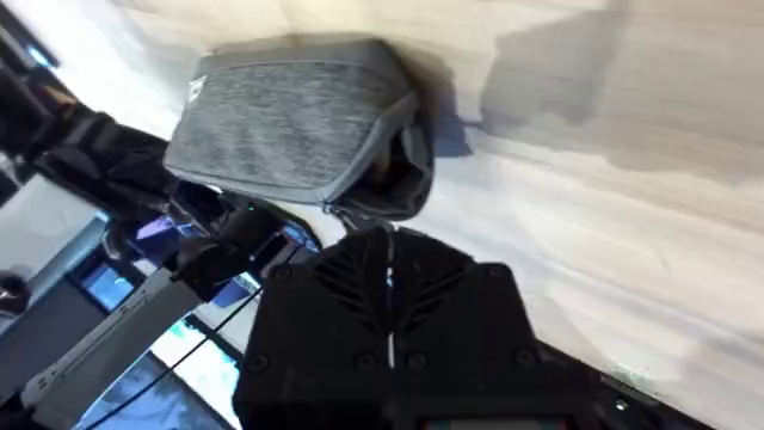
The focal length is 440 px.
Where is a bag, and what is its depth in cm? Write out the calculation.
Pixel: (299, 131)
Endpoints: (292, 200), (319, 45)
Size in the image = √((319 - 292)² + (200 - 45)²) = 157 px
Physical size ≈ 8.7 cm
Depth = focal length · physical size / size in the image = 440 · 8.7 / 157 = 24.4 cm
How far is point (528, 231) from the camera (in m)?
0.28
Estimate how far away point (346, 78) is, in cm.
22.1
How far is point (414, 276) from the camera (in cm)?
14.7
